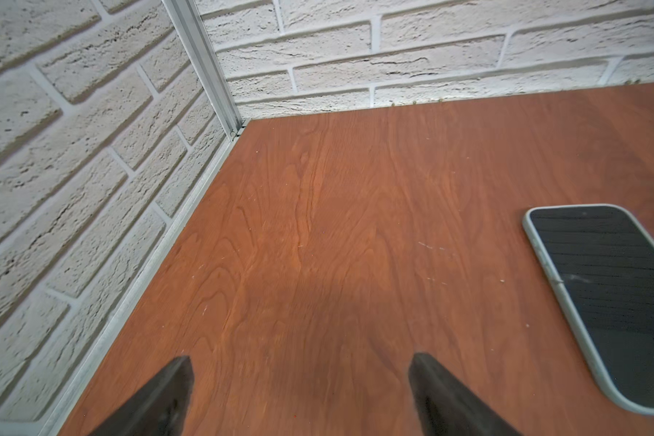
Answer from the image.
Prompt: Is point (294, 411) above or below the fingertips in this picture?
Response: below

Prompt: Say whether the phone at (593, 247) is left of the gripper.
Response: no

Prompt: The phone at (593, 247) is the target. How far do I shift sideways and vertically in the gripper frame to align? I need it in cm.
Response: 24 centimetres right, then 2 centimetres down

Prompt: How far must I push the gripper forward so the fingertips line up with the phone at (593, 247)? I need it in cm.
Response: 11 centimetres

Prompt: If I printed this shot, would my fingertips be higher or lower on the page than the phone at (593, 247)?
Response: lower

